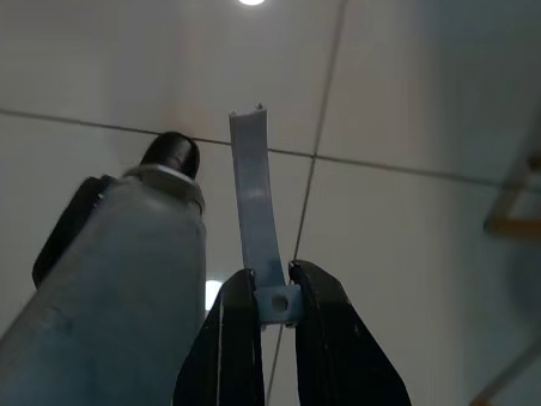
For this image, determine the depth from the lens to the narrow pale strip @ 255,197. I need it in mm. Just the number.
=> 114
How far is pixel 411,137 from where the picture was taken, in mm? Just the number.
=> 663
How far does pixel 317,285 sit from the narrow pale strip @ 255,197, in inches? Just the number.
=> 1.2
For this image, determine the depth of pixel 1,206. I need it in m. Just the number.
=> 0.601
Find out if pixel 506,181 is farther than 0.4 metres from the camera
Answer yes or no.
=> yes
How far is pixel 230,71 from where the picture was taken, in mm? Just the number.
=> 597
